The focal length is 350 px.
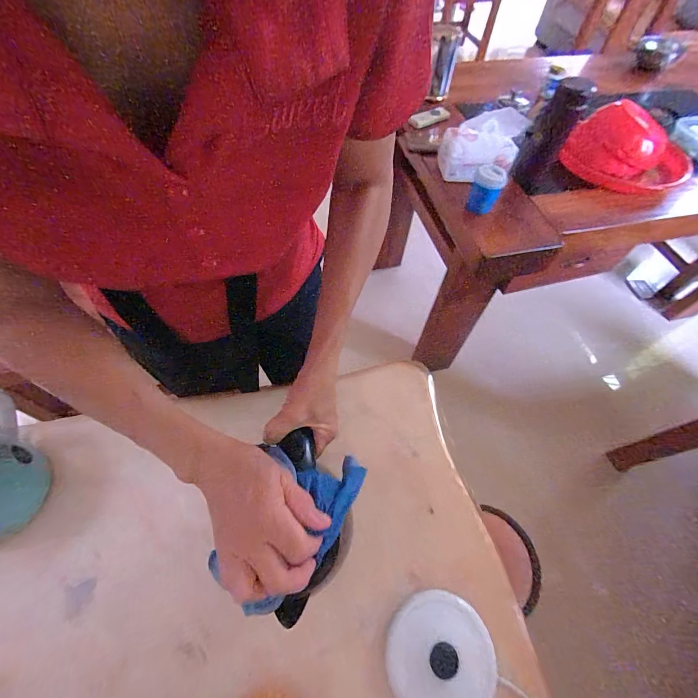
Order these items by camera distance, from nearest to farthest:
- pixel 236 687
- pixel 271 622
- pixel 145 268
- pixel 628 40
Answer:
1. pixel 145 268
2. pixel 236 687
3. pixel 271 622
4. pixel 628 40

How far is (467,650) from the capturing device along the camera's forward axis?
0.448 m

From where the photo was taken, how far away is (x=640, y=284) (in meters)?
1.575

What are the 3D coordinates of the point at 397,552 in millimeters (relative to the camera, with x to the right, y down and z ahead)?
(74, 310, 529)

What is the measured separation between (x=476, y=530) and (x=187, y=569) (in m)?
0.440

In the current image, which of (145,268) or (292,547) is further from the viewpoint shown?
(145,268)

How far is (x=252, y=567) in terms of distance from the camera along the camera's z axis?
269mm

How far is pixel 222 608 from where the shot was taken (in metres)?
0.487

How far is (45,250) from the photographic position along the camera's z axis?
28.6 centimetres

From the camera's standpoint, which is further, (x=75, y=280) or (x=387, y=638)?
(x=387, y=638)

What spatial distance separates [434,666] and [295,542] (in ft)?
1.108

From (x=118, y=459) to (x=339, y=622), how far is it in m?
0.442

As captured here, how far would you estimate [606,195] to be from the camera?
81.6 cm

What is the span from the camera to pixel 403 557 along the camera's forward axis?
52.4 centimetres

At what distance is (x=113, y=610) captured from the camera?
485 millimetres

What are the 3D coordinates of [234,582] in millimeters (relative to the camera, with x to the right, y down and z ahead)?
(-89, 183, 271)

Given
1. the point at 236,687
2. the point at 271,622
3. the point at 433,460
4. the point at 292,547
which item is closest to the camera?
the point at 292,547

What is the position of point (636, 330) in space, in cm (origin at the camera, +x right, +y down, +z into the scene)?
(148.7, -9.7, 179.3)

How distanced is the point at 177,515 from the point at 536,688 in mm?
549

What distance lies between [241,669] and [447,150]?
3.081 ft

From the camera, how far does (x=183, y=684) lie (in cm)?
43.3

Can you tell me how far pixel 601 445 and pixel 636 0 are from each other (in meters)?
2.014

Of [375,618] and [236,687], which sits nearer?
[236,687]
